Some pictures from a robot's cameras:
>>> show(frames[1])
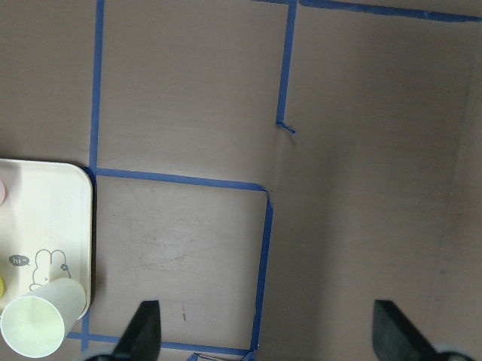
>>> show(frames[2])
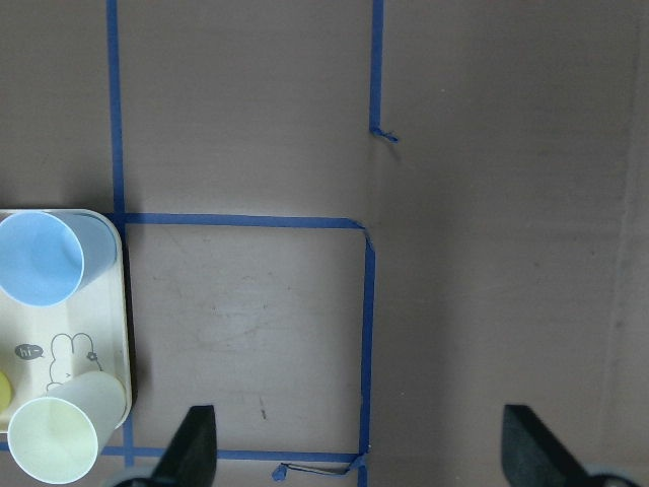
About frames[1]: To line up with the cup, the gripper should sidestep left.
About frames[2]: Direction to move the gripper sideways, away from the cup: right.
